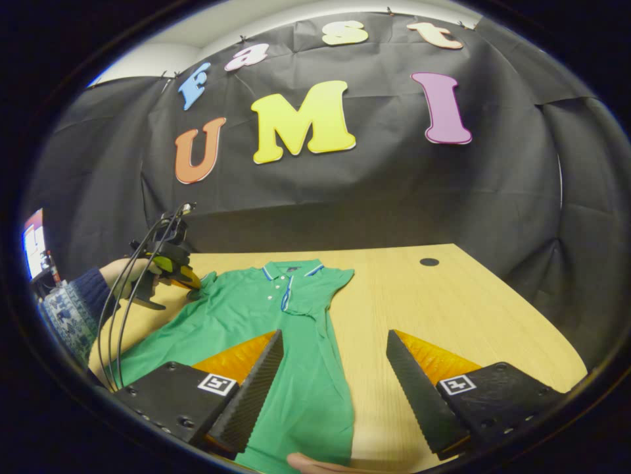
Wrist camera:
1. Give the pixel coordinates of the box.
no box in view
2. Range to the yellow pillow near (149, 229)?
no yellow pillow in this image
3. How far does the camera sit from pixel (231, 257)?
~29.1 inches
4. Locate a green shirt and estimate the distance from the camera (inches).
(301, 368), 9.3 inches
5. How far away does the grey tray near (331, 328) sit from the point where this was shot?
not in frame
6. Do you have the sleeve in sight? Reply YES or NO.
YES
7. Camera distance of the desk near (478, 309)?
~10.6 inches
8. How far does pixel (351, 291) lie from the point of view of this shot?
~16.7 inches
